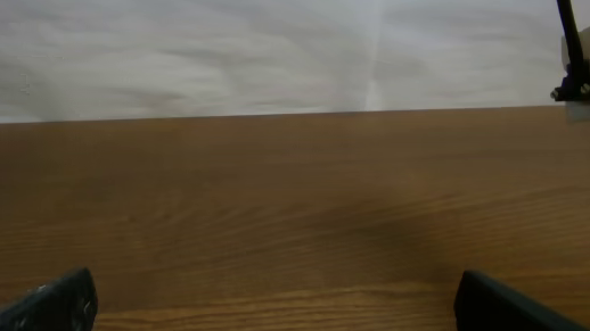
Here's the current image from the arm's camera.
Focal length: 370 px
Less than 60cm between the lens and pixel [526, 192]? Yep
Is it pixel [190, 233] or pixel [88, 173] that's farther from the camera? Pixel [88, 173]
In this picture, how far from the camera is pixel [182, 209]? 40.5cm
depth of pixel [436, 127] 63.0cm
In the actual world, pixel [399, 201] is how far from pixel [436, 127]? 24.6cm
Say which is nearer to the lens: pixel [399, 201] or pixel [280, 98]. Pixel [399, 201]
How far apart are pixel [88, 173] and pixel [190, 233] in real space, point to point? 18.9cm
